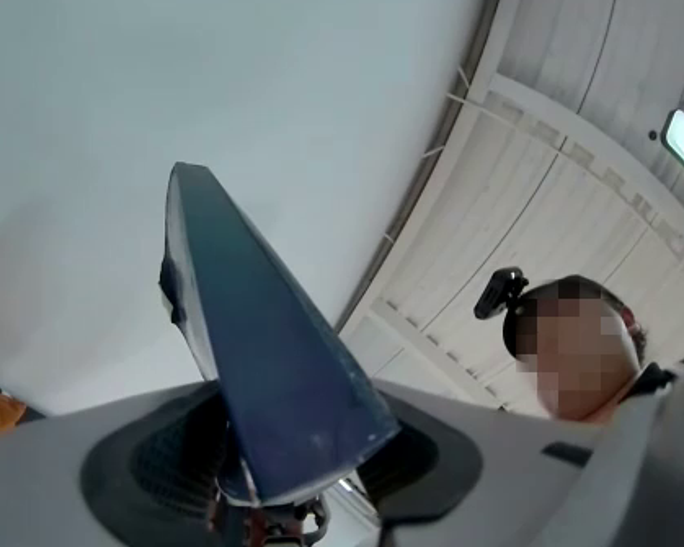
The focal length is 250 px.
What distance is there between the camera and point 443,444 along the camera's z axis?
64 millimetres

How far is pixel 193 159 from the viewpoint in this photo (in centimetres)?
18.1

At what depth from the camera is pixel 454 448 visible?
0.204ft

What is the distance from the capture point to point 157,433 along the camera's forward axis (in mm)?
54

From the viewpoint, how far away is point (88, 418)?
0.047 metres

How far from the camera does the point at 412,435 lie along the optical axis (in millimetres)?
73

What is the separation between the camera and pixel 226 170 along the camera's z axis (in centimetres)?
21.7
